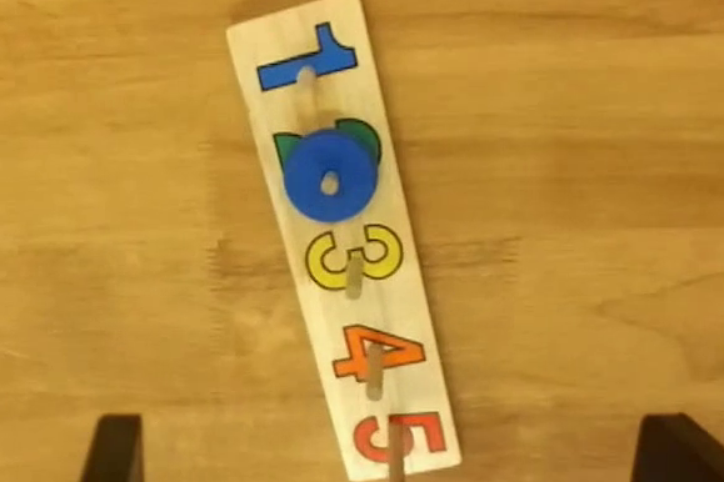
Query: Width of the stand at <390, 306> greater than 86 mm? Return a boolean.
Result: False
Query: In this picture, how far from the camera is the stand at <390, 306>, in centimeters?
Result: 40.6 cm
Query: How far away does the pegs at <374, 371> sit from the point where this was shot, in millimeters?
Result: 416 mm
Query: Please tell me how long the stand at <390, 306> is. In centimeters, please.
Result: 19.7 cm
